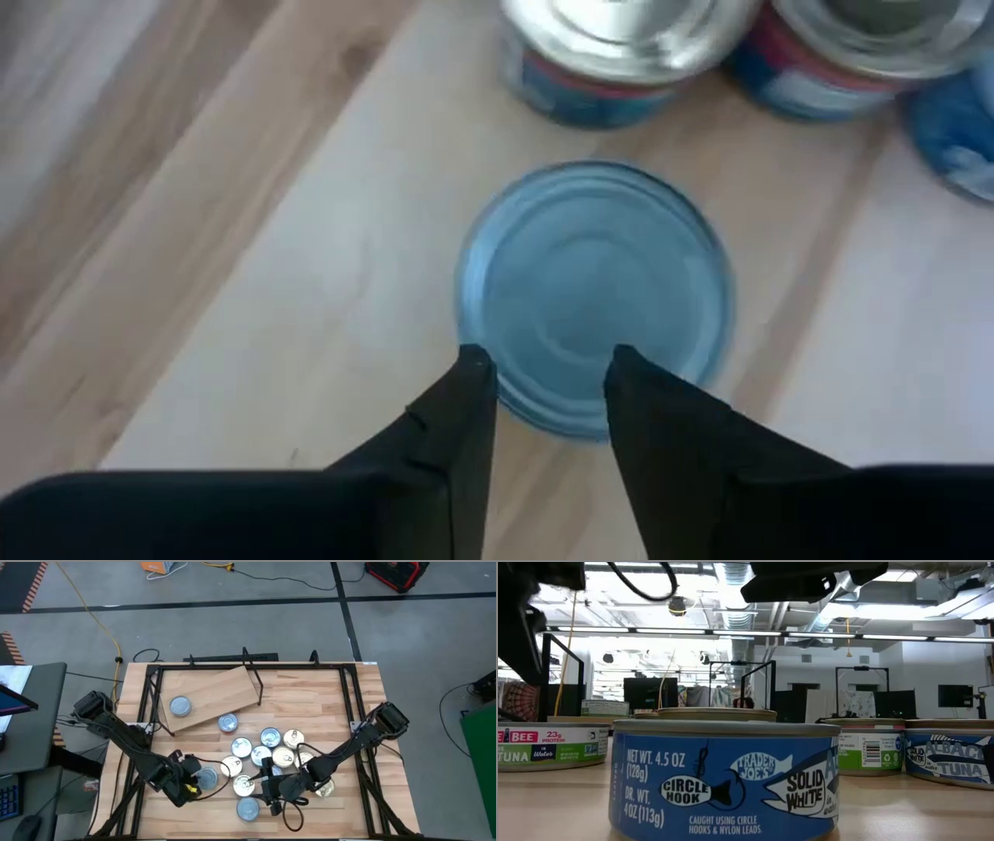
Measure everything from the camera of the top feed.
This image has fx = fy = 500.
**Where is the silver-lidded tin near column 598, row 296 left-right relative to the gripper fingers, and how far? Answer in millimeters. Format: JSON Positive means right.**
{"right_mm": 20}

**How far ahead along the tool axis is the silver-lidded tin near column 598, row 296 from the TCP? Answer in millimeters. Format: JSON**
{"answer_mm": 48}

